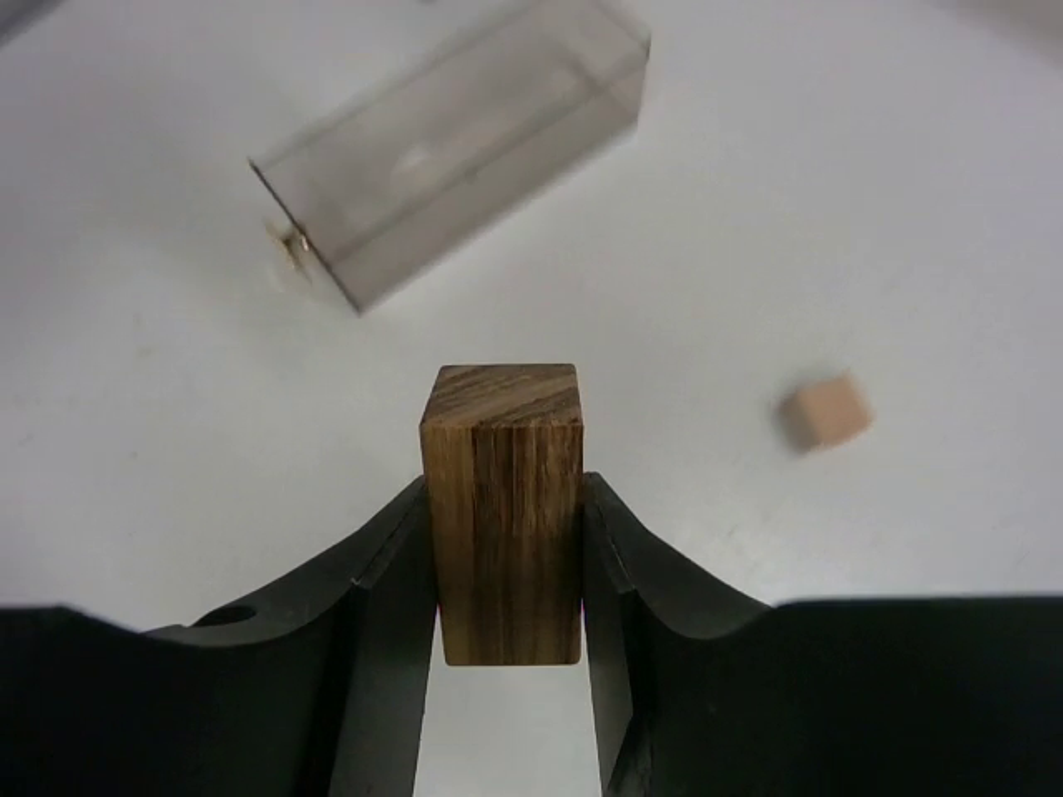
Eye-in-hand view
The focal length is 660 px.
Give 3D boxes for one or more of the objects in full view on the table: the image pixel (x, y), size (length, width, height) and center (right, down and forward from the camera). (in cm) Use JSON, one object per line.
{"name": "small tan cube", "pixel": [831, 412], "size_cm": [3.2, 2.7, 3.0], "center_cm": [15.2, 0.9, 33.5]}

